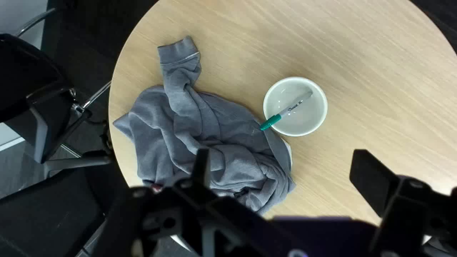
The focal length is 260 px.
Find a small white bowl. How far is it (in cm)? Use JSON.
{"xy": [295, 125], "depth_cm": 59.5}
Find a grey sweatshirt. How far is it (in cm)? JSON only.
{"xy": [180, 120], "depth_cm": 65.3}
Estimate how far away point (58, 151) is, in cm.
184.9
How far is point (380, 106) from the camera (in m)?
0.564
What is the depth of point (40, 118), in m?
0.980
